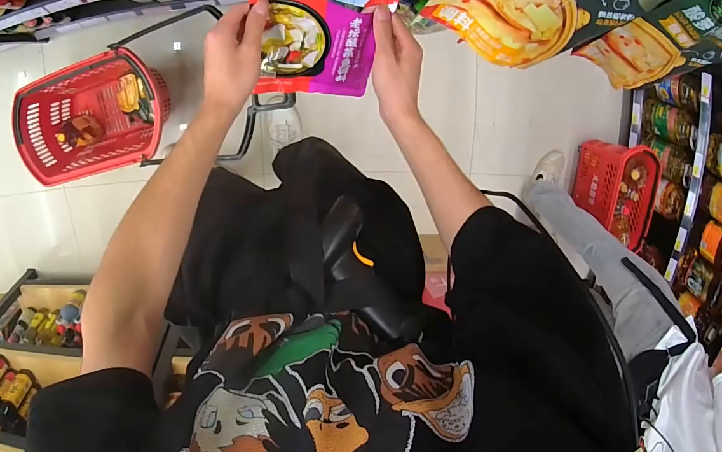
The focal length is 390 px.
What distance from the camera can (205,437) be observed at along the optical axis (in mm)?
217

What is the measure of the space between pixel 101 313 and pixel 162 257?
0.077m

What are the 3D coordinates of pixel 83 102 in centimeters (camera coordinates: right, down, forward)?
(-86.6, -43.0, 98.8)

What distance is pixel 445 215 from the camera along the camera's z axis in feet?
1.445

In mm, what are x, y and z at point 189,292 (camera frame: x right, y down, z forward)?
(-216, 84, 458)

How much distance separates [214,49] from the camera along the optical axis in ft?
1.182

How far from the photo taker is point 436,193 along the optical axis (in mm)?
440

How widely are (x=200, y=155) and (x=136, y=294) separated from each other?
0.149 meters

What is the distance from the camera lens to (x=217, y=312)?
41.8 cm

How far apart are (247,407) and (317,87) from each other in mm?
416

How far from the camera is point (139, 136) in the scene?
997 millimetres

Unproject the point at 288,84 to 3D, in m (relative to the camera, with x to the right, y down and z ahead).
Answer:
(-0.092, -0.195, 0.507)

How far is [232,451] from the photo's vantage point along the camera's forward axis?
8.27 inches

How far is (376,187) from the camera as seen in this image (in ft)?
1.840

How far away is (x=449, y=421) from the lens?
250mm

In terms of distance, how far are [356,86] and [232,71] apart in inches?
8.08

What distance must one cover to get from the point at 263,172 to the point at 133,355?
104.5 centimetres
